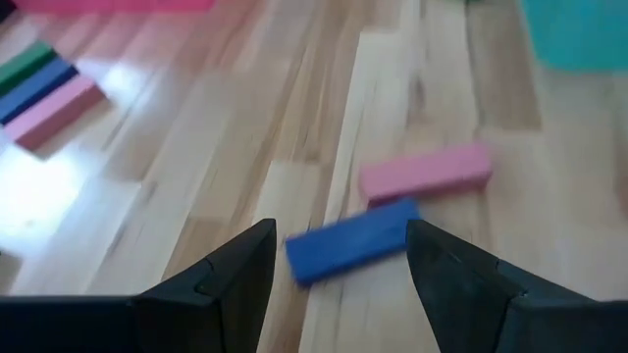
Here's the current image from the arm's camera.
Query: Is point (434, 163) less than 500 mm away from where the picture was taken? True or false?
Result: True
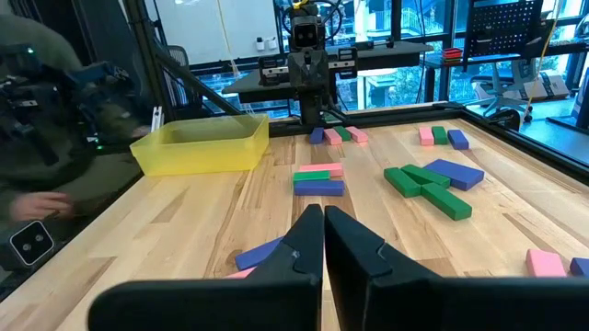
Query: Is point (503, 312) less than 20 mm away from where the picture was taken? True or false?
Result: False
